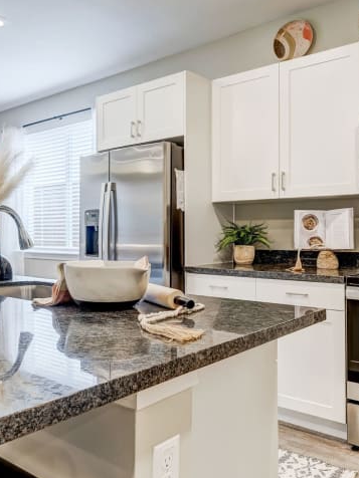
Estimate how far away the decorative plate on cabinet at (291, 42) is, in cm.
332.6
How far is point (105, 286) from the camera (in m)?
1.357
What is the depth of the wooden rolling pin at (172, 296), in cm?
139.7
